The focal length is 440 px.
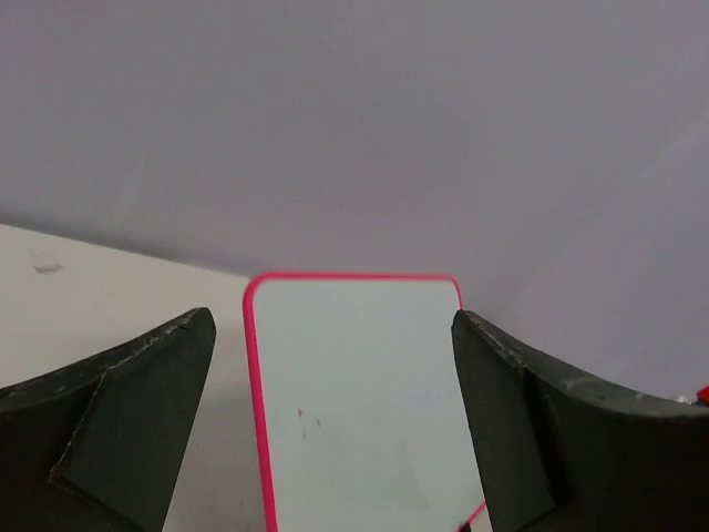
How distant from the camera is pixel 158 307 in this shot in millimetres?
492

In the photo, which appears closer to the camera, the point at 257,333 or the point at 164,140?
the point at 257,333

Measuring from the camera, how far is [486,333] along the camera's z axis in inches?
4.56

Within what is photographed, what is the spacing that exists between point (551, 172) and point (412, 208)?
267mm

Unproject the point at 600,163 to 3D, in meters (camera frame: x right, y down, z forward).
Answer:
(0.461, -0.193, 0.780)

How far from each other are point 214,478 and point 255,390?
0.142m

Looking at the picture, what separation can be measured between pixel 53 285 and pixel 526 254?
2.667 feet

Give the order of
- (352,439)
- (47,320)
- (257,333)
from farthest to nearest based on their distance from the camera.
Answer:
(47,320) → (352,439) → (257,333)

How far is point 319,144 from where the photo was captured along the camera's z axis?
54.6 cm

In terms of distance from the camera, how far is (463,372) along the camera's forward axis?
13.6cm

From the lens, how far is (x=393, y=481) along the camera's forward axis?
38.8 cm

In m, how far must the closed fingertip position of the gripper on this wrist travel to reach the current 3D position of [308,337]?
0.196

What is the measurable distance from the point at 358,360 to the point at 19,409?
329 millimetres

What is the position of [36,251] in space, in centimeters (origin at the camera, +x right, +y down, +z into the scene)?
(-32.5, -2.0, 45.0)

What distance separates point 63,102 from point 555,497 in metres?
0.496

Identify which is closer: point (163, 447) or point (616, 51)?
point (163, 447)

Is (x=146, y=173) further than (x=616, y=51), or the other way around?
(x=616, y=51)

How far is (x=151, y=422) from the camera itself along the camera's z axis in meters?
0.104

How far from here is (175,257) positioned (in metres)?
0.578

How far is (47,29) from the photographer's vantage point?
14.57 inches

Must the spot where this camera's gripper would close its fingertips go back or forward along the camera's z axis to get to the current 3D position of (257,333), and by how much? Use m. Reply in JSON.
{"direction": "forward", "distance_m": 0.154}

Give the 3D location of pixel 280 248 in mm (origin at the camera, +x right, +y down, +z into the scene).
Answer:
(-96, -31, 638)

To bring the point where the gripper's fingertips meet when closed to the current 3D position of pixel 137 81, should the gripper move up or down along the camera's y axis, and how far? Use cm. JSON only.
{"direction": "up", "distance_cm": 20.2}

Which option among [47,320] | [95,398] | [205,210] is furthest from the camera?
[205,210]

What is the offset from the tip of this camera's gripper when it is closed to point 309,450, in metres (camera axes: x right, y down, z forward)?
(-0.022, 0.116, 0.169)

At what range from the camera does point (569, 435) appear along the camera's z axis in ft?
0.231

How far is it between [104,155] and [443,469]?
489 mm
